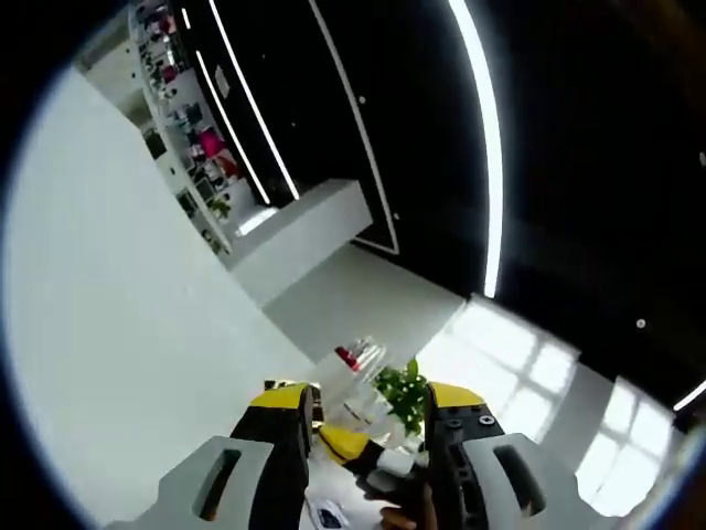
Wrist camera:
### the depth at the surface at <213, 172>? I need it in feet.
About 12.9 feet.

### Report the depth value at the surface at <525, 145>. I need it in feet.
About 4.3 feet.

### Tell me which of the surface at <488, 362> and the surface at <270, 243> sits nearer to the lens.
The surface at <488, 362>.

